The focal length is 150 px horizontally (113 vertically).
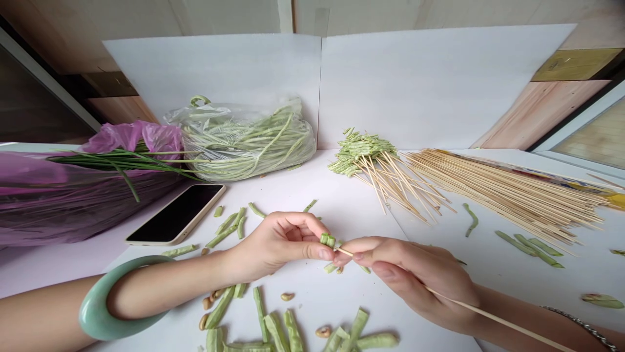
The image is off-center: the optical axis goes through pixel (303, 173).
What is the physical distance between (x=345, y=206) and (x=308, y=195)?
0.078 m

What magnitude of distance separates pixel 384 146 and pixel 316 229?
288 mm

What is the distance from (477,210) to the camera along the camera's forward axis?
10.37 inches

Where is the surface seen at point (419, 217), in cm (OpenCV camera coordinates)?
(19.4, 9.7, 25.4)

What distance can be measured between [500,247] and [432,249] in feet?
0.671

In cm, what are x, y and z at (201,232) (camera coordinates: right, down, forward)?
(-16.2, 12.5, 24.2)

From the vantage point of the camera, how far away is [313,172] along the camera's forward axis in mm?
392

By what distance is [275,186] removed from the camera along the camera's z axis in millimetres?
343

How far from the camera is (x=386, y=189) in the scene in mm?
307

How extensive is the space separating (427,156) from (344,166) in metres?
0.271

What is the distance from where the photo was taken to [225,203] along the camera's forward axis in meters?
0.299

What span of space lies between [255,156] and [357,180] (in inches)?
9.47

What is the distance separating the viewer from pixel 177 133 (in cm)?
30.8

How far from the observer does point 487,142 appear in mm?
512

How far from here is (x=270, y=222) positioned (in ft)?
0.535

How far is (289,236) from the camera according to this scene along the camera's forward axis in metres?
0.184

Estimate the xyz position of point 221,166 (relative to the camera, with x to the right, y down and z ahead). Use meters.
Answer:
(-0.175, -0.022, 0.325)

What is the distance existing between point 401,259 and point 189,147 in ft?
1.357
